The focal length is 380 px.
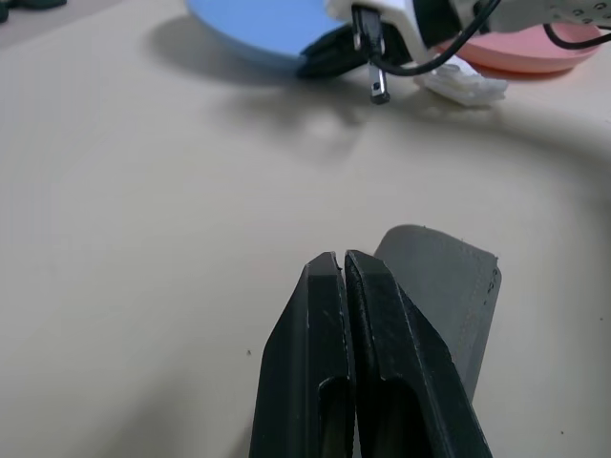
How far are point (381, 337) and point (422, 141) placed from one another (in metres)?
0.247

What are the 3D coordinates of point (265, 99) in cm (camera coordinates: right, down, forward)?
(-3.3, -10.9, 31.0)

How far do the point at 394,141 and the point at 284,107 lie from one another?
0.093 meters

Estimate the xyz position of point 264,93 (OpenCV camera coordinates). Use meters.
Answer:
(-0.034, -0.117, 0.316)

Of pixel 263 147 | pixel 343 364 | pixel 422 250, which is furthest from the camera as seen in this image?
pixel 263 147

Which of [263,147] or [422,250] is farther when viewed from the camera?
[263,147]

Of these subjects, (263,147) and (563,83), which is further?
(563,83)

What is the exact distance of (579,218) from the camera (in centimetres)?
23.7

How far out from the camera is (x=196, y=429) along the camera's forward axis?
0.146 metres

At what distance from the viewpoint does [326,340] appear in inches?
2.47

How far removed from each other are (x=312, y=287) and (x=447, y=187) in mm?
202

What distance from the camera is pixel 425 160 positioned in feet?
0.875

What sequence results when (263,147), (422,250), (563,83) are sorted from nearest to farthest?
(422,250), (263,147), (563,83)

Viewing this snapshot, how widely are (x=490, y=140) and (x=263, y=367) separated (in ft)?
0.935

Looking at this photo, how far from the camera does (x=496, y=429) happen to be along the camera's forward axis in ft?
0.501

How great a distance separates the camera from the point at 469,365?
0.455 feet

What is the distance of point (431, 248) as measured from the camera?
6.64 inches

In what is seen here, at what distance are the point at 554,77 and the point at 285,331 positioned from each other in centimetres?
42.2

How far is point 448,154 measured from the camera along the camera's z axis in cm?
27.4

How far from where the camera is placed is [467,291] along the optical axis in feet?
0.509

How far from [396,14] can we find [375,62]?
0.032m

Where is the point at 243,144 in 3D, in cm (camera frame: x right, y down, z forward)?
(-4.4, -6.2, 27.0)
